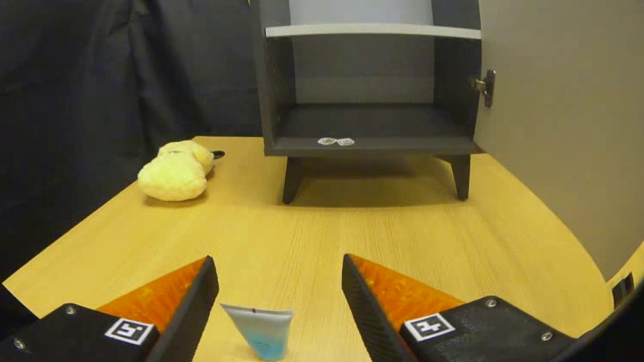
- farther one between the spot at pixel 312,173 and the yellow plush toy near 175,172: The spot at pixel 312,173
- the spot at pixel 465,177 z-depth: 18.5 inches
- the spot at pixel 413,296 observed depth: 4.3 inches
